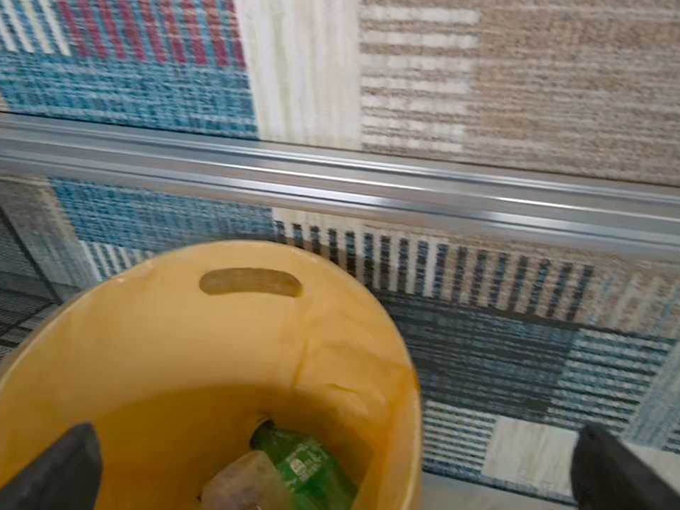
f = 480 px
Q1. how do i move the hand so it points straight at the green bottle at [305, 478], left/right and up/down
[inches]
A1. Left: 1.0 inches and down: 12.8 inches

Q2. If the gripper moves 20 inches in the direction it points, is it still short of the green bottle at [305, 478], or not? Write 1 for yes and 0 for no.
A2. 0

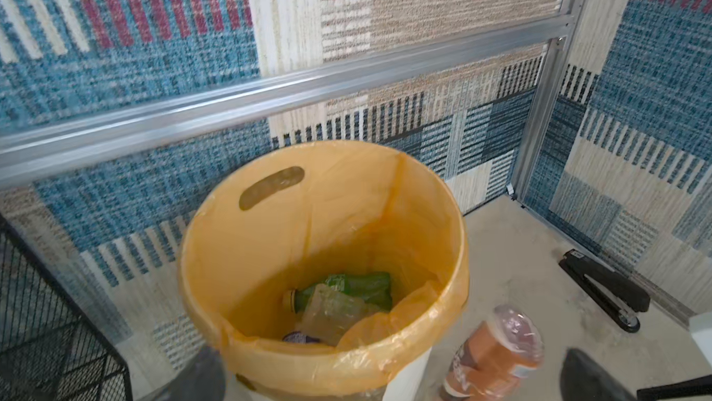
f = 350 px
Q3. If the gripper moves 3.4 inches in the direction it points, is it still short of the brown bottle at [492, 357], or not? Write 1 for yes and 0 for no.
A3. 1

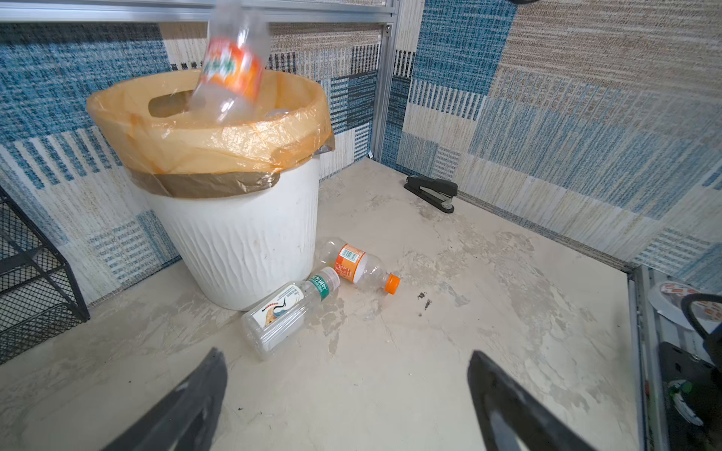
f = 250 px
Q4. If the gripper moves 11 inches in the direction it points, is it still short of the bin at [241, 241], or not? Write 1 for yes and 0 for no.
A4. 0

